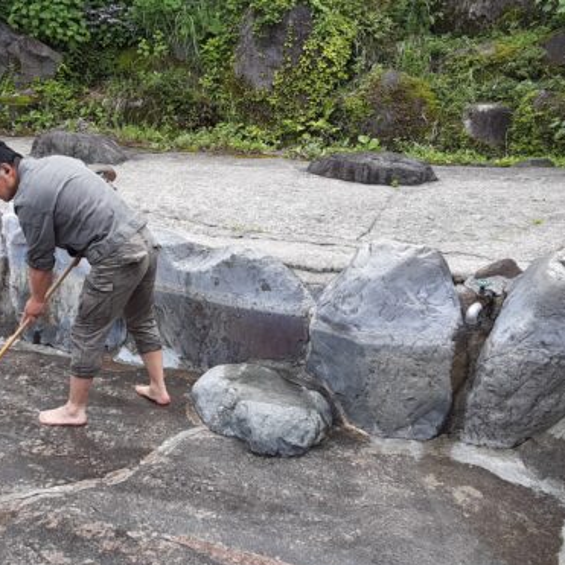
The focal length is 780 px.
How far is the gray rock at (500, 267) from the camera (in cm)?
427.7
